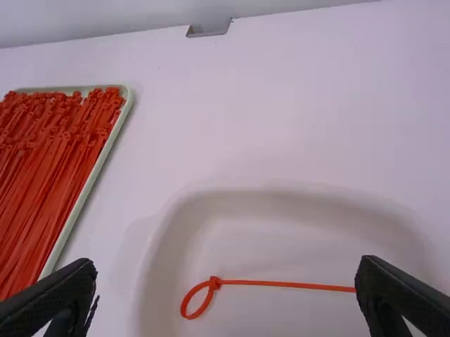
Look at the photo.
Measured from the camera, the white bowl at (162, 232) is 21.2 cm away.
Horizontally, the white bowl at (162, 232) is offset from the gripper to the left.
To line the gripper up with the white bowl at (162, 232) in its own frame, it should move 5.0 cm left and 6.2 cm down.
